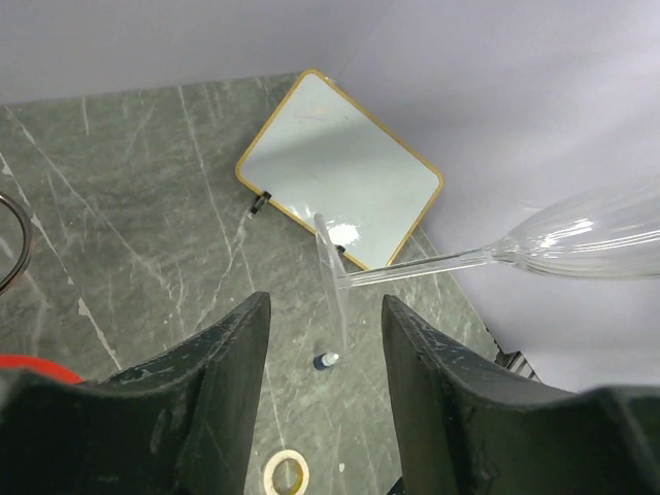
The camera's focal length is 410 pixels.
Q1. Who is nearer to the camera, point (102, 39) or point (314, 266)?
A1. Going with point (102, 39).

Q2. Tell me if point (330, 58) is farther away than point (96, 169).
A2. Yep.

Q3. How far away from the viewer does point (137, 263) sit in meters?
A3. Around 0.515 m.

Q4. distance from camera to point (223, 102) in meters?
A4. Estimated at 0.696 m.

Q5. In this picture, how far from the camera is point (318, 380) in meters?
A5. It's about 0.580 m away.

